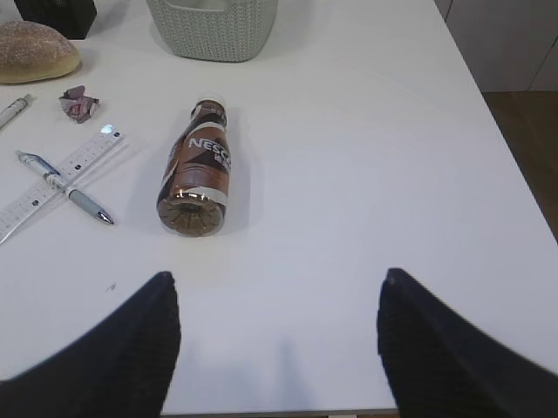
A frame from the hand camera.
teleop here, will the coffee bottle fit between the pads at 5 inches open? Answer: Yes.
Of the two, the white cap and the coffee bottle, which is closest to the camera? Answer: coffee bottle
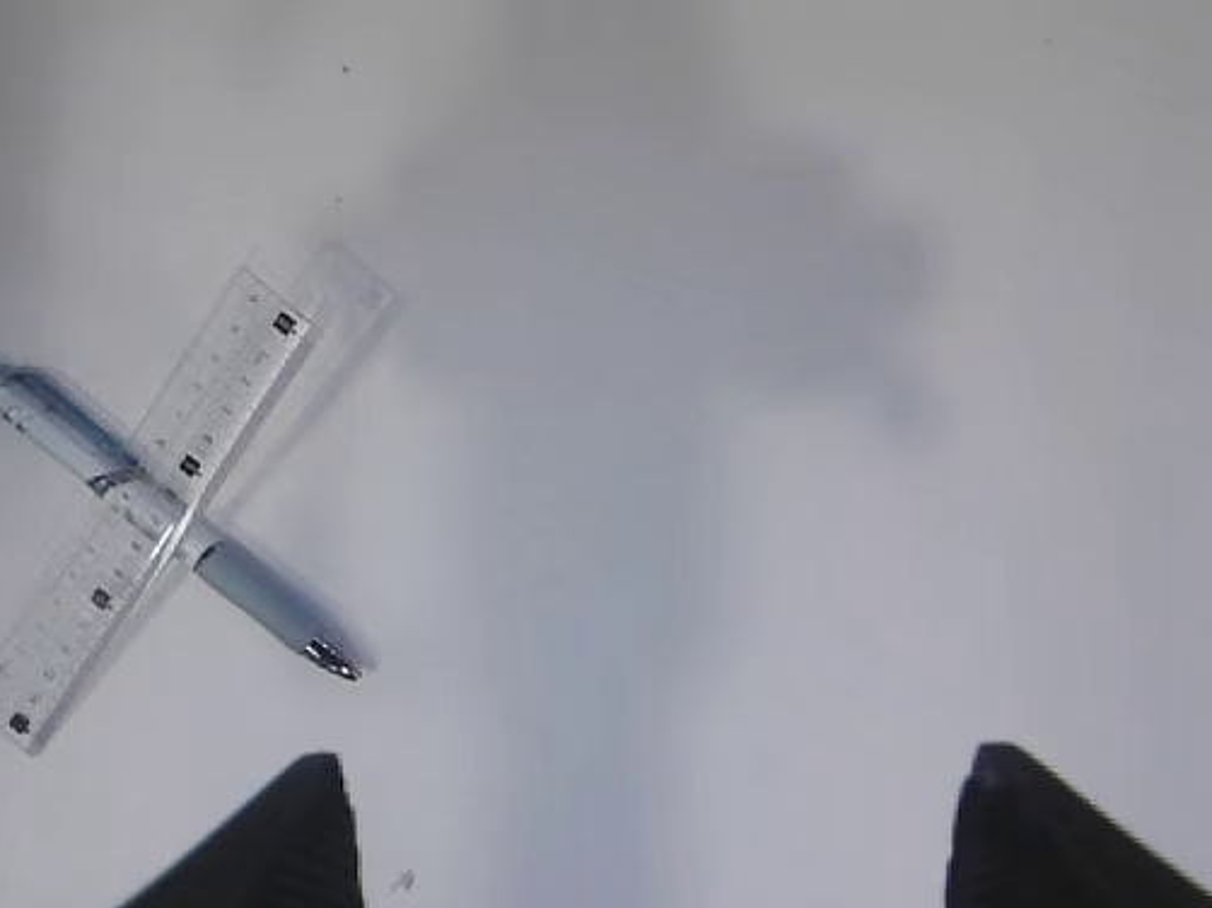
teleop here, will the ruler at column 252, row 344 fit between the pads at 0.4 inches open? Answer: No.
